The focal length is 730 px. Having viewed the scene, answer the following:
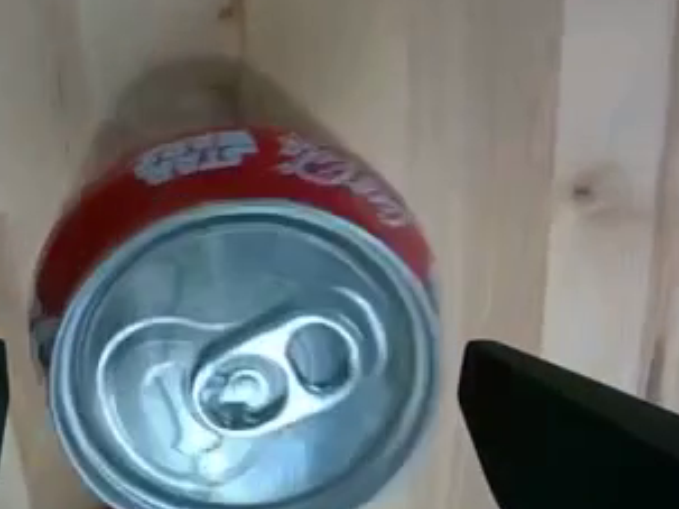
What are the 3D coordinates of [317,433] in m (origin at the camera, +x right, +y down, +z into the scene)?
(-0.004, 0.026, 0.105)

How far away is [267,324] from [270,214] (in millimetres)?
14

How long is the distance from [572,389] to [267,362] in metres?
0.037

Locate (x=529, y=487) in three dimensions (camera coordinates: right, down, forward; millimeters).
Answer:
(23, 29, 97)

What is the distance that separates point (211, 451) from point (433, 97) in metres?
0.143

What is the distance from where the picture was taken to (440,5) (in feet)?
0.684

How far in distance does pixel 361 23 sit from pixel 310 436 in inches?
5.30

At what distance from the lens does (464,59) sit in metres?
0.215

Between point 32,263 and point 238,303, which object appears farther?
point 32,263

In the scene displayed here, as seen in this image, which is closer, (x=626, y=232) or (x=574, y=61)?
(x=574, y=61)

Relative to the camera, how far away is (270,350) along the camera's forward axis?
0.097m

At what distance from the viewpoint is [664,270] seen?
9.97 inches

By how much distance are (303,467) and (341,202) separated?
0.039 metres

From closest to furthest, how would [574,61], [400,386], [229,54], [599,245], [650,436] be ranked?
[650,436], [400,386], [229,54], [574,61], [599,245]

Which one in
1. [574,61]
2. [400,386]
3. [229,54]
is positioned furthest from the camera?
[574,61]

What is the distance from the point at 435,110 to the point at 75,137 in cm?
10.4

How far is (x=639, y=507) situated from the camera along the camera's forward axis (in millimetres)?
80

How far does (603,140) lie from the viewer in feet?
0.765

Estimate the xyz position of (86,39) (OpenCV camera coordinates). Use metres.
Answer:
(-0.069, -0.059, 0.189)

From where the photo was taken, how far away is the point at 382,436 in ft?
0.355

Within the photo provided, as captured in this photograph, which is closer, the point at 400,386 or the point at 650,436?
the point at 650,436

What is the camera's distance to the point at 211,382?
9.7 centimetres

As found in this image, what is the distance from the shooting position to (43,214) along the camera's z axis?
20.3 centimetres
